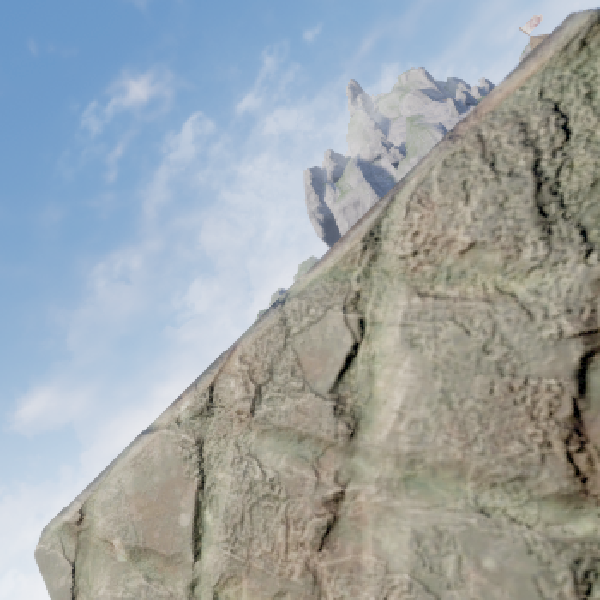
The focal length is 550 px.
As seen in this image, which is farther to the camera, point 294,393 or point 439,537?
point 294,393

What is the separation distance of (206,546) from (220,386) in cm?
26

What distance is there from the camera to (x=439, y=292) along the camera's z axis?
2.45 ft

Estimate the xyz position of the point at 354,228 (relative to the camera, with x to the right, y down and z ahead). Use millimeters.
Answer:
(75, -107, 841)

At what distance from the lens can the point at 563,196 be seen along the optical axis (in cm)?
69

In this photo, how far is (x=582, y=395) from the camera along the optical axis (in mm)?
672

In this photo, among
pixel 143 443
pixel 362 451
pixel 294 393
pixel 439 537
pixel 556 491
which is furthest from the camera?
pixel 143 443

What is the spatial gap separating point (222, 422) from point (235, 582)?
0.79 feet

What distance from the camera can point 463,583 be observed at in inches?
28.1

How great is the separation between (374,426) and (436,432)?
0.26 ft

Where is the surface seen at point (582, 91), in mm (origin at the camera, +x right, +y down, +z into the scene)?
(321, -243, 690)

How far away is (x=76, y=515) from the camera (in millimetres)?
1017

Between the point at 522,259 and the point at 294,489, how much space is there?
17.4 inches

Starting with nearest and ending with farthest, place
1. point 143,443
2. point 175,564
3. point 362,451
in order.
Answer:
point 362,451 < point 175,564 < point 143,443

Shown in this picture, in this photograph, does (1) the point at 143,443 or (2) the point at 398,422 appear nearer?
(2) the point at 398,422

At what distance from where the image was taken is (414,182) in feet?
2.57

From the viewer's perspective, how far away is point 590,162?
682 millimetres

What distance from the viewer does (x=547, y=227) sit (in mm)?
697

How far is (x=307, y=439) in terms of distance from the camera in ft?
2.67

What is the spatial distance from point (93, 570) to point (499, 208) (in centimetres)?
92

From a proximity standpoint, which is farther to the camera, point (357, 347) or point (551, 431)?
point (357, 347)

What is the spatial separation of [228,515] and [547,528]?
0.44 metres

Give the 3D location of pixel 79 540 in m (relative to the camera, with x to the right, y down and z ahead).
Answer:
(-0.42, 0.46, 1.01)
